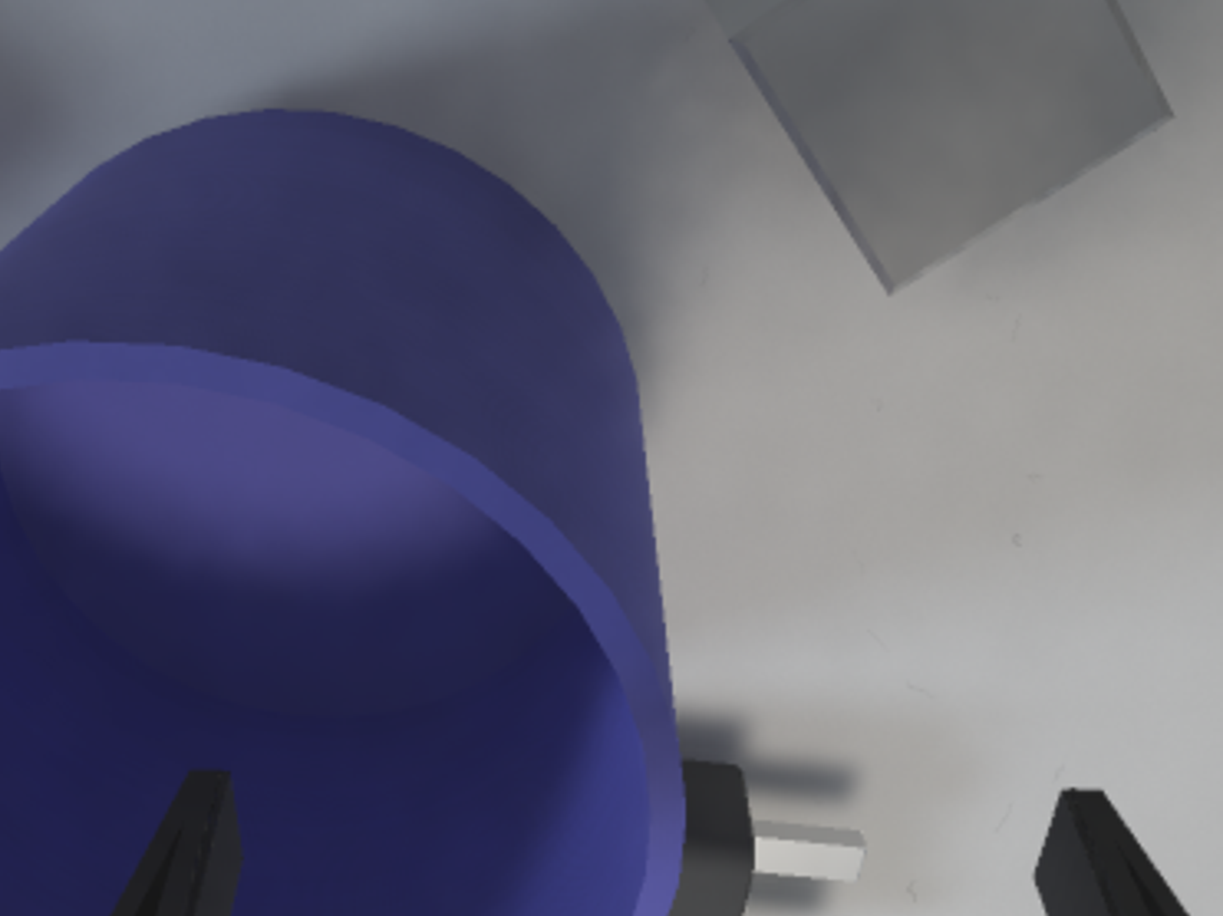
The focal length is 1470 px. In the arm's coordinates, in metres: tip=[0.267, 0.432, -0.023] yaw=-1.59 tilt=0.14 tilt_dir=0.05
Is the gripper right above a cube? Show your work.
Cube: pixel (941, 47)
Going straight down, the gripper lands at: (615, 464)
Offset right in the picture ≈ 0.028 m
Offset up in the picture ≈ 0.058 m
Picture right, in the arm's axes = (cos(yaw), sin(yaw)) = (cos(-1.59), sin(-1.59)) = (-0.019, -1.000)
Picture up, in the arm's axes = (-sin(yaw), cos(yaw)) = (1.000, -0.019)
Move = offset right × picture right + offset up × picture up = 0.028 × (-0.019, -1.000) + 0.058 × (1.000, -0.019) = (0.057, -0.029) m
Goal = tip + move = (0.267, 0.432) + (0.057, -0.029) = (0.324, 0.403) m
Distance to move = √(0.057² + (-0.029)²) = 0.064 m
Lined up (within 0.02 m)? 0.064 ≥ 0.02, so no
